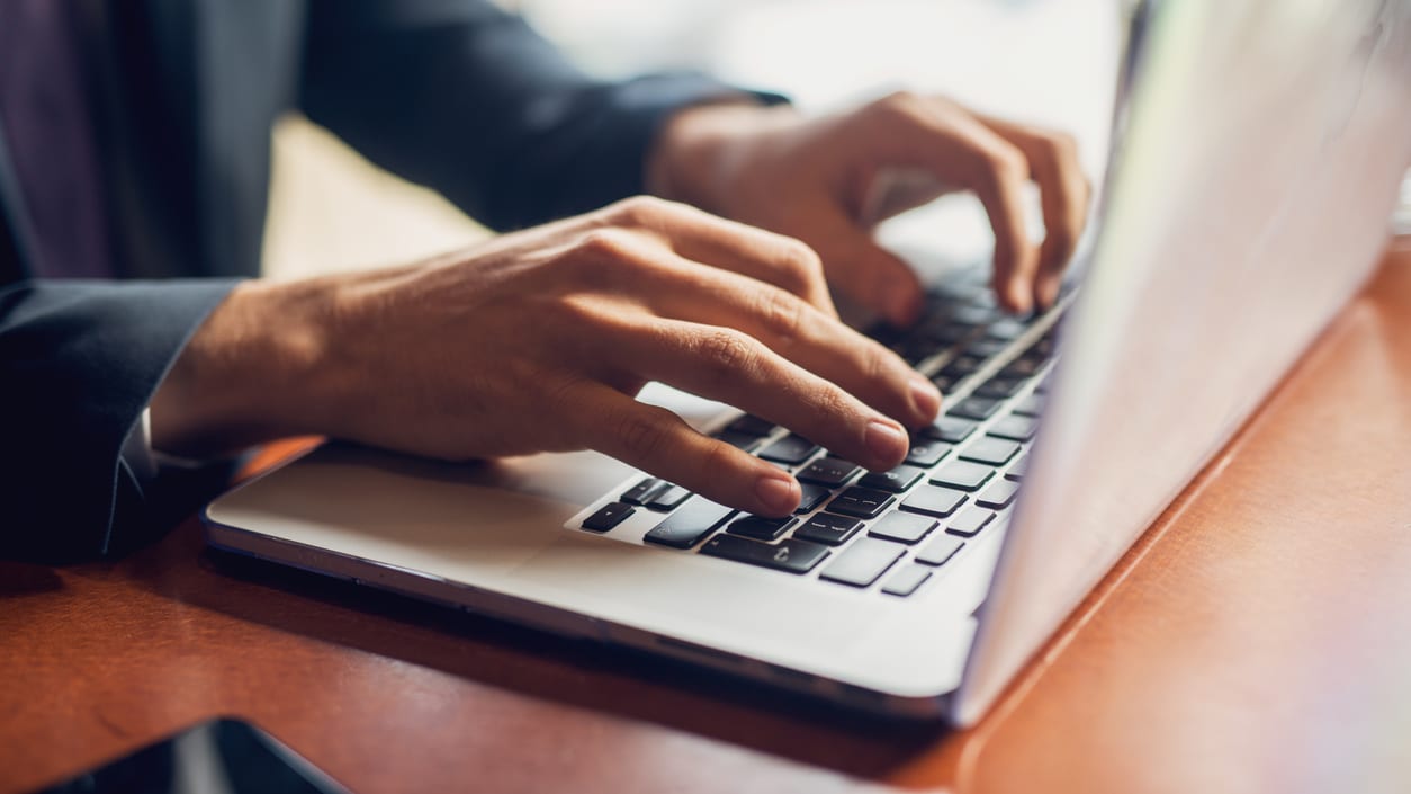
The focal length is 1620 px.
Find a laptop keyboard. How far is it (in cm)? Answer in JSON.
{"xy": [904, 494], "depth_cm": 46.3}
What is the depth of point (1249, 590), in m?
0.432
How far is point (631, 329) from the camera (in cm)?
48.4
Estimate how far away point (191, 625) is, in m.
0.449
